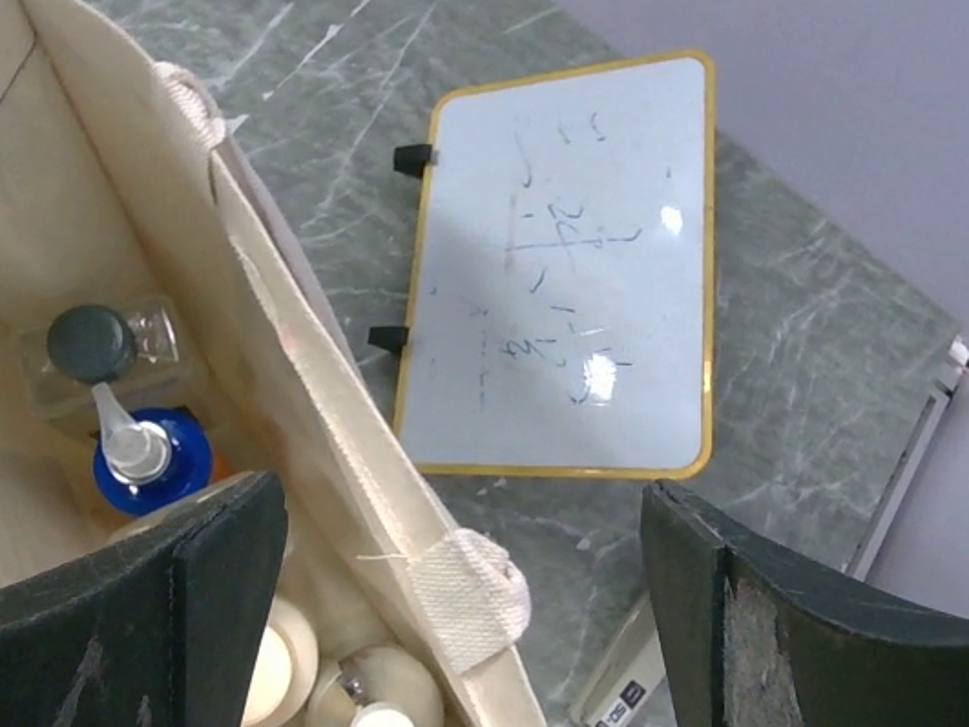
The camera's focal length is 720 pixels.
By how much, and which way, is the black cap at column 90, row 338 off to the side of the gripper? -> Left 17.7 cm.
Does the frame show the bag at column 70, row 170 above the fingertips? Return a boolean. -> True.
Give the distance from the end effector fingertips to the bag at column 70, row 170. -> ~25.5 cm.
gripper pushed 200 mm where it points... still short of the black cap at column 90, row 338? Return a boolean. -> False
